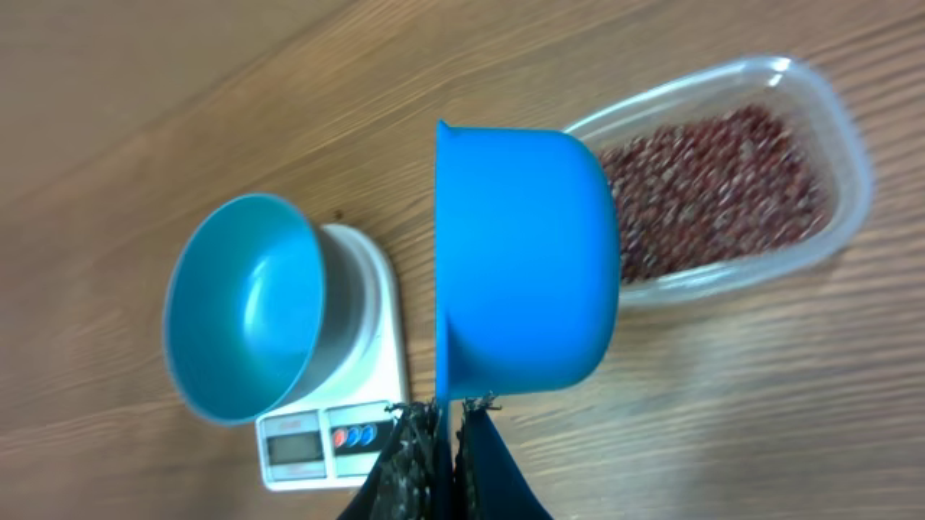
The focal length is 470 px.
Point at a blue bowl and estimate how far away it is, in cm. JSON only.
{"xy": [249, 283], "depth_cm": 41.5}
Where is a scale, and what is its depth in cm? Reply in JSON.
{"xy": [323, 435], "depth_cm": 38.5}
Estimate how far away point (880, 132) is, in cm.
27.6
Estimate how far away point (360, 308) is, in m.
0.359
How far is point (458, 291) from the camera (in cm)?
8.7
